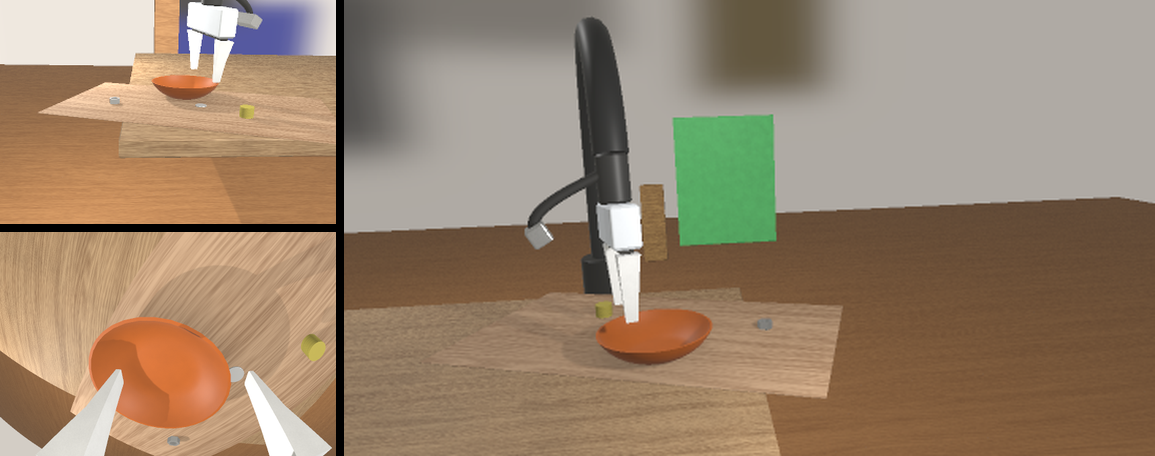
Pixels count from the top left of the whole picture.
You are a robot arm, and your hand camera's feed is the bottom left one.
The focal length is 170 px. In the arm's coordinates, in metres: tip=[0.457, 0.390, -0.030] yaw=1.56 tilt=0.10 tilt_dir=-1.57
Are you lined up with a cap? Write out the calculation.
Cap: pixel (313, 347)
Where the gripper would land: (188, 349)
Gap right in the picture ≈ 0.136 m
Gap up in the picture ≈ 0.018 m
Picture right, in the arm's axes = (cos(yaw), sin(yaw)) = (cos(1.56), sin(1.56)) = (0.011, 1.000)
Picture up, in the arm's axes = (-sin(yaw), cos(yaw)) = (-1.000, 0.011)
Move = gap right × picture right + gap up × picture up = 0.136 × (0.011, 1.000) + 0.018 × (-1.000, 0.011) = (-0.017, 0.136) m
New position = tip + move = (0.457, 0.390) + (-0.017, 0.136) = (0.440, 0.526) m
Distance to move = √((-0.017)² + 0.136²) = 0.137 m
Lined up (within 0.02 m)? 0.137 ≥ 0.02, so no
